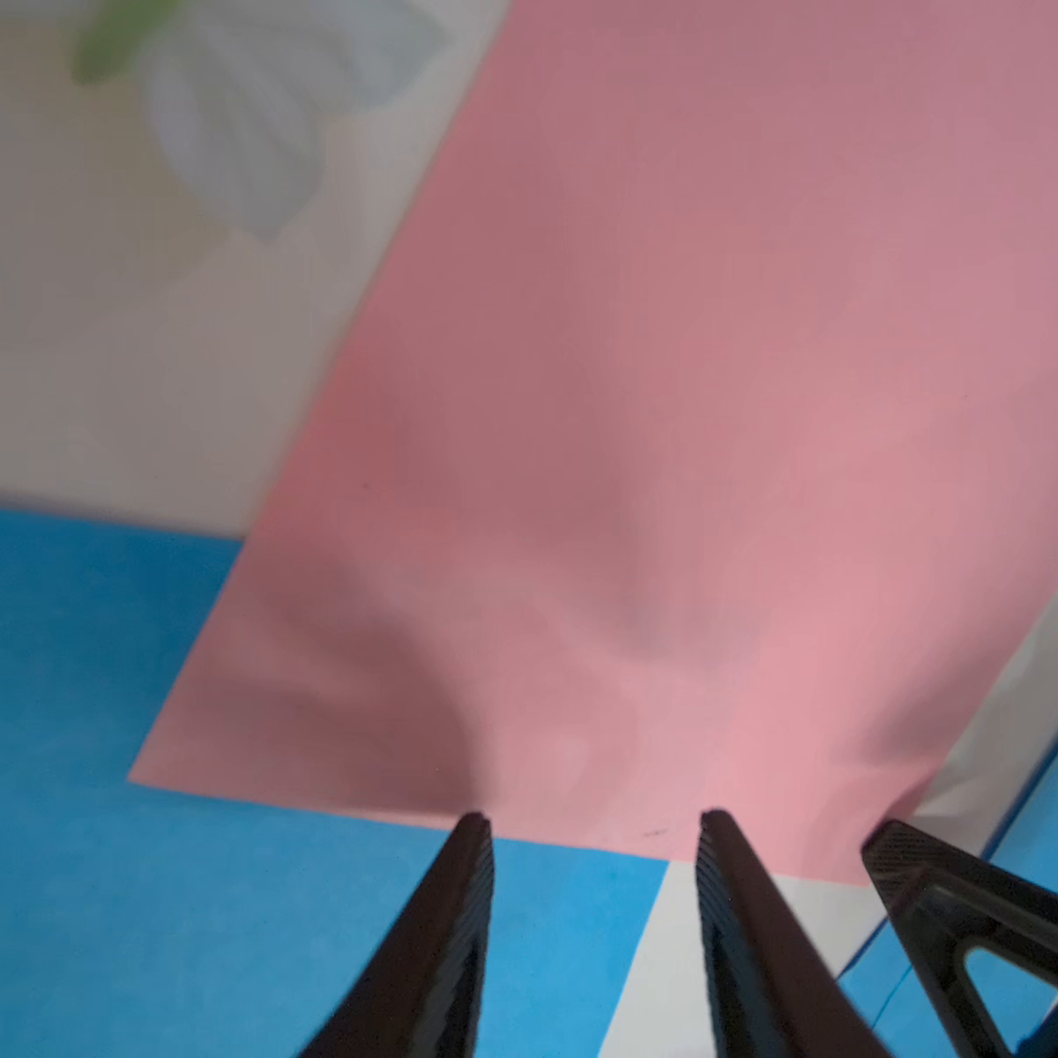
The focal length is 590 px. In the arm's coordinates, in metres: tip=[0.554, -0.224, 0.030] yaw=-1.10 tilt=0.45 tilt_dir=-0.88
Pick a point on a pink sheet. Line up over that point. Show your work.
Pink sheet: pixel (787, 317)
Spot straight below the gripper: (561, 766)
Error right in the image: about 0.041 m
Error up in the image: about 0.074 m
Image right, in the arm's axes = (cos(yaw), sin(yaw)) = (cos(-1.10), sin(-1.10)) = (0.454, -0.891)
Image up, in the arm's axes = (-sin(yaw), cos(yaw)) = (0.891, 0.454)
Move = error right * image right + error up * image up = 0.041 * (0.454, -0.891) + 0.074 * (0.891, 0.454) = (0.085, -0.003) m
New position = tip + move = (0.554, -0.224) + (0.085, -0.003) = (0.639, -0.227) m
Length of the move = sqrt(0.085^2 + (-0.003)^2) = 0.085 m
Already lined up (within 0.02 m)? 0.085 >= 0.02, so no
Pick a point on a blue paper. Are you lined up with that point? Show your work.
Blue paper: pixel (17, 905)
Spot straight below the gripper: (561, 766)
Error right in the image: about -0.076 m
Error up in the image: about 0.009 m (as if seen from straight overhead; perspective puts the point's pixel below the landing spot)
Image right, in the arm's axes = (cos(yaw), sin(yaw)) = (cos(-1.10), sin(-1.10)) = (0.454, -0.891)
Image up, in the arm's axes = (-sin(yaw), cos(yaw)) = (0.891, 0.454)
Move = error right * image right + error up * image up = -0.076 * (0.454, -0.891) + 0.009 * (0.891, 0.454) = (-0.026, 0.072) m
New position = tip + move = (0.554, -0.224) + (-0.026, 0.072) = (0.528, -0.152) m
Length of the move = sqrt((-0.026)^2 + 0.072^2) = 0.077 m
Lined up (within 0.02 m)? 0.077 >= 0.02, so no
